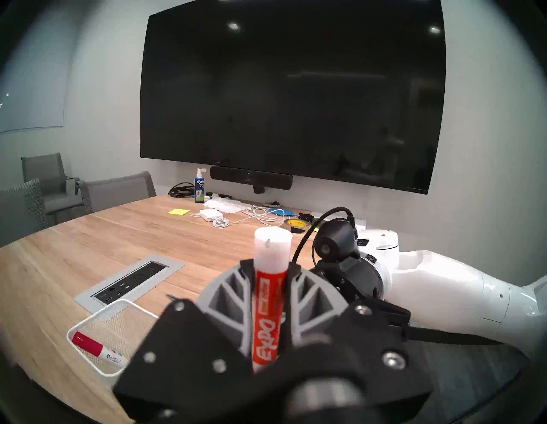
(1) So is the spot at pixel [404, 72] further from the camera than 0.5 m, would you say?
Solution: yes
(2) How far is the spot at pixel [241, 122] from where the picture was taken?
Solution: 1.049 m
(3) What's the front-to-back distance from the spot at pixel [335, 95] to the spot at pixel [175, 94], relative to the camera?
Solution: 0.225 m
(4) Find the distance between the spot at pixel [158, 81] and the camera.
Solution: 1.122 m
